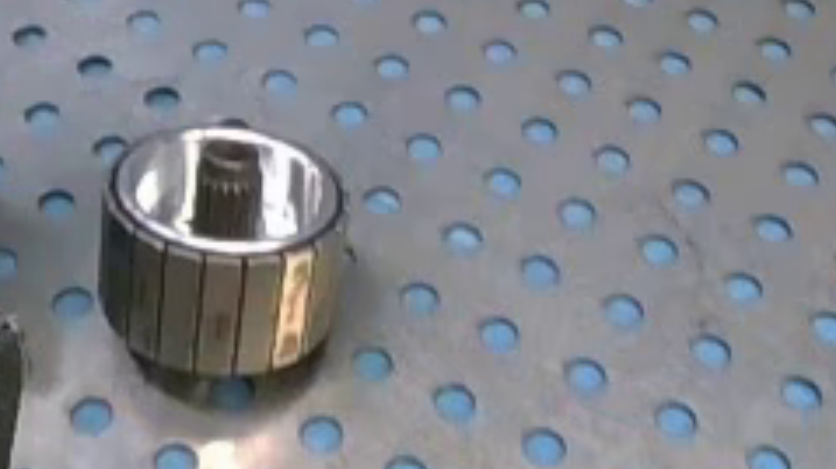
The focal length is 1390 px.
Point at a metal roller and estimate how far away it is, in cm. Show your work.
Position in the image: (225, 215)
Edge pixels: (222, 127), (222, 376)
Size in the image = 376 - 127 = 249 px
Actual size ~ 3.7 cm
Depth = focal length * actual size / size in the image = 1390 * 3.7 / 249 = 20.7 cm
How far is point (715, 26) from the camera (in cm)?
26.0
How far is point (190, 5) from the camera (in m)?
0.256
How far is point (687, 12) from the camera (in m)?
0.261
